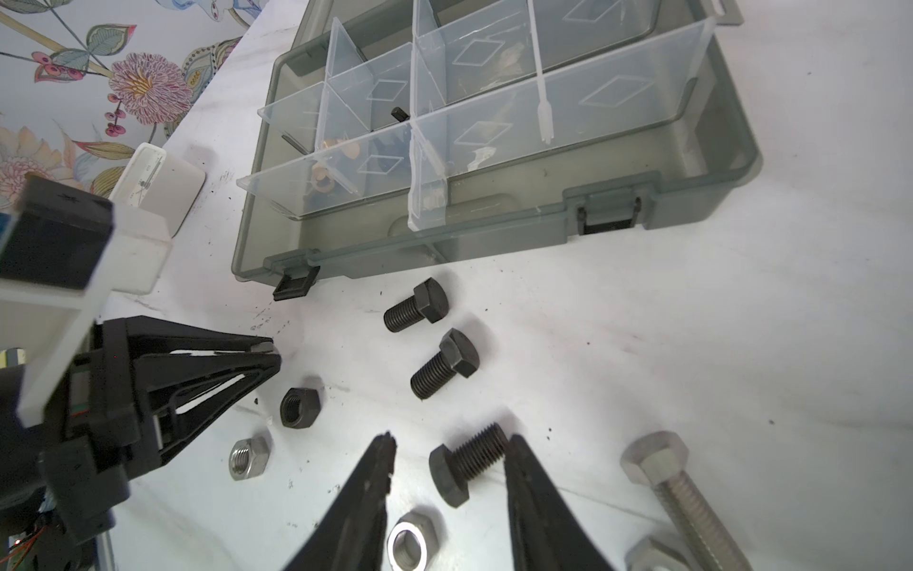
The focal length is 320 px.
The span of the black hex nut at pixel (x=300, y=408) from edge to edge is 28 mm.
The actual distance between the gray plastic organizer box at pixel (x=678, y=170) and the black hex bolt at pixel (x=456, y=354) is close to 154 mm.
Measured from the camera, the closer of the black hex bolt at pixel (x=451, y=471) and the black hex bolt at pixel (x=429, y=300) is the black hex bolt at pixel (x=451, y=471).
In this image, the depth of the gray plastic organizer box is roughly 175 mm.
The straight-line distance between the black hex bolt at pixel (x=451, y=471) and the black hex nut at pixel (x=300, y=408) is 126 mm.
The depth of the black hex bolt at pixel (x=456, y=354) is 172 mm.
